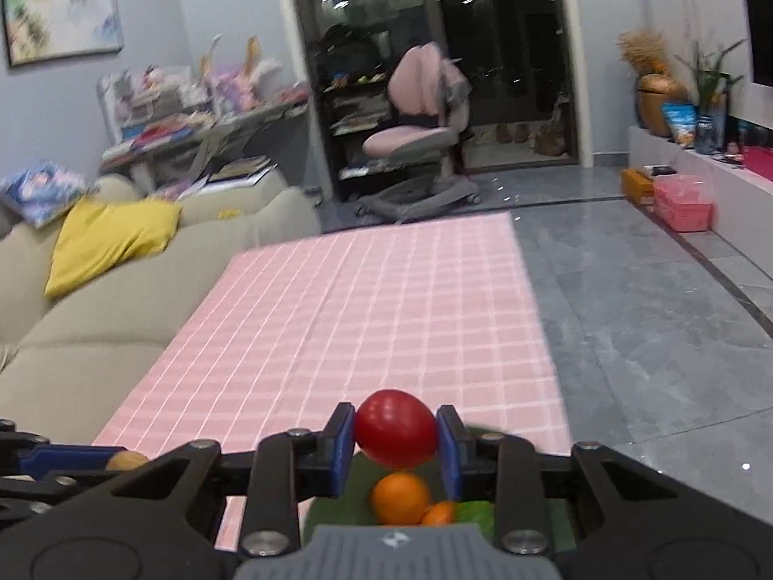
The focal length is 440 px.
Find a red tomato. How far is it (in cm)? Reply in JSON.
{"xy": [395, 428], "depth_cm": 13.1}
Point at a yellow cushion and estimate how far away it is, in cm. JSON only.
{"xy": [100, 236], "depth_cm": 115.8}
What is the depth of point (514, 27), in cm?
296.4
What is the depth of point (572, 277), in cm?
148.0
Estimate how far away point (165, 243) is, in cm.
117.4
